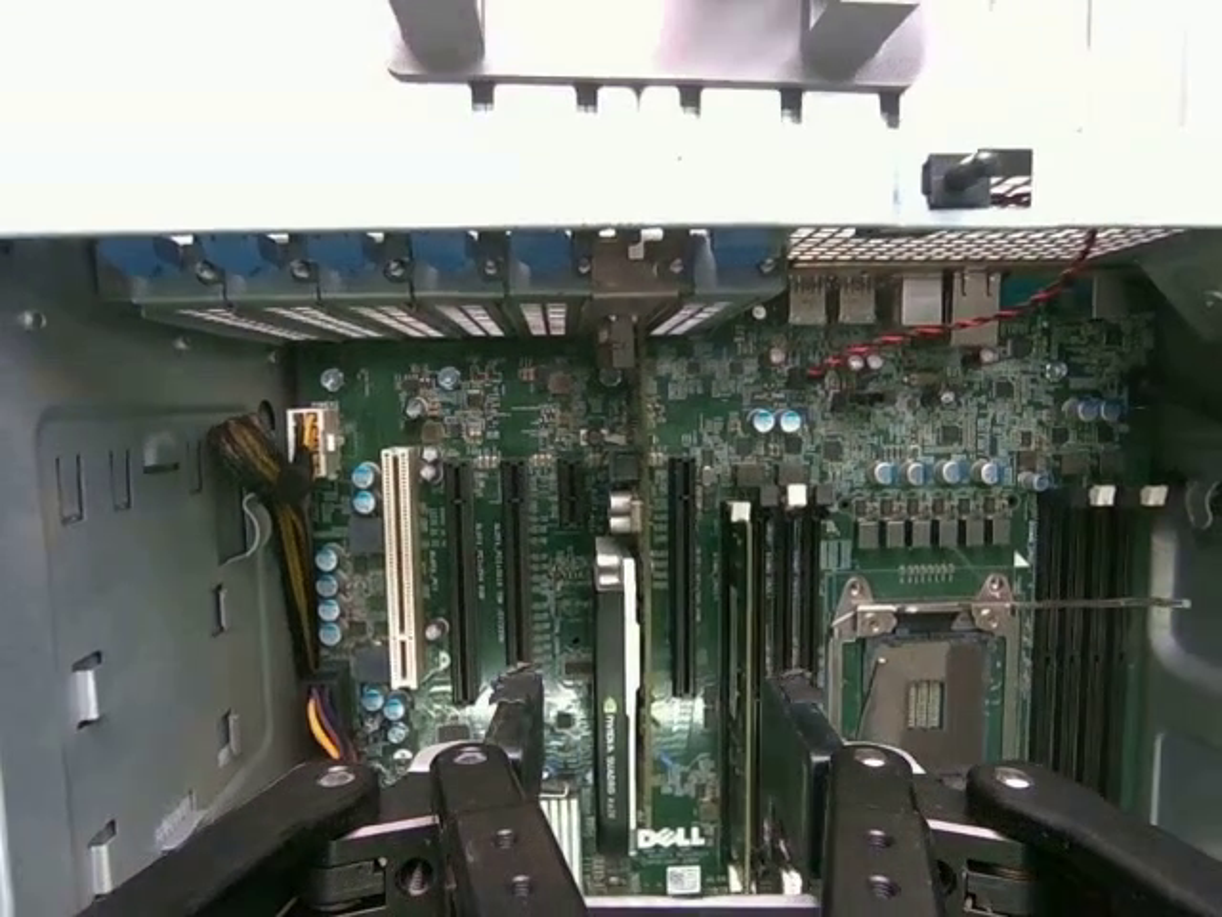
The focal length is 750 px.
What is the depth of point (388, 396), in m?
0.272
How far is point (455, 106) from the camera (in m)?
0.283
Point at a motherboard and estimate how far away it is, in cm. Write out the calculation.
Location: (690, 516)
Edge pixels: (320, 628), (1037, 567)
Span in pixels = sqrt((1037 - 320)^2 + (628 - 567)^2) = 720 px
Physical span ≈ 27.3 cm
Distance = focal length * physical span / span in pixels = 750 * 27.3 / 720 = 28.4 cm
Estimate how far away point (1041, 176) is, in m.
0.129
